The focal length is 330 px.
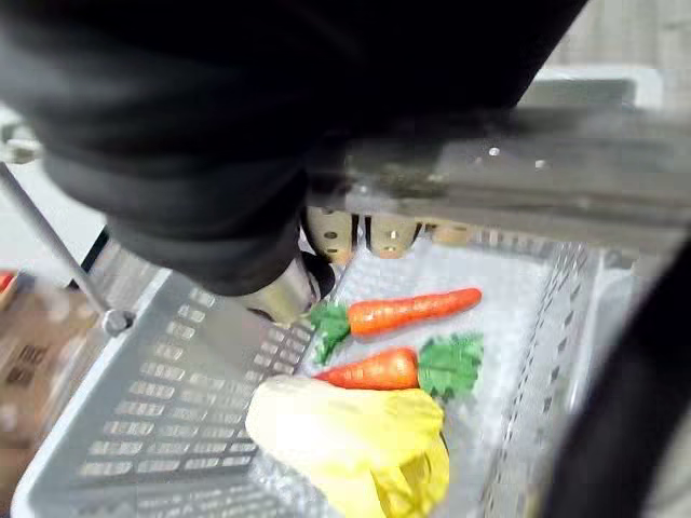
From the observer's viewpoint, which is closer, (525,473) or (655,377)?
(655,377)

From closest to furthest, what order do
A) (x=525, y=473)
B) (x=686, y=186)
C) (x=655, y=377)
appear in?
(x=686, y=186) < (x=655, y=377) < (x=525, y=473)

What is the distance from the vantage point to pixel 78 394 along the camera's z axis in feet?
0.711

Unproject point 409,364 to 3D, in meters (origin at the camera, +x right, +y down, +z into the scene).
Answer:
(0.071, 0.089, 0.315)

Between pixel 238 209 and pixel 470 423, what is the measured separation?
316mm

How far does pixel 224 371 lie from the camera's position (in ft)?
0.986

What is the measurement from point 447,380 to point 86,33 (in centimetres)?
33.5

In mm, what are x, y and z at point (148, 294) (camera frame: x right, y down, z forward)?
(-139, 16, 241)

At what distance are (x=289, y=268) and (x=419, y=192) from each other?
40 millimetres

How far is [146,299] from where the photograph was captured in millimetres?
239

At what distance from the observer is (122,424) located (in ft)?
0.773

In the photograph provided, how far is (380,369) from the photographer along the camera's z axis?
0.317m

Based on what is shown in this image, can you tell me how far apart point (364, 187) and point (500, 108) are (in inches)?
1.15

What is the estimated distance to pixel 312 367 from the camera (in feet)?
1.238

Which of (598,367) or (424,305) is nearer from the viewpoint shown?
(598,367)

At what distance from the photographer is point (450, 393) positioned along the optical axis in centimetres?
31.3

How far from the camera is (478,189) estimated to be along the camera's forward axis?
61 mm

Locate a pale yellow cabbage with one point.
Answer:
(346, 433)
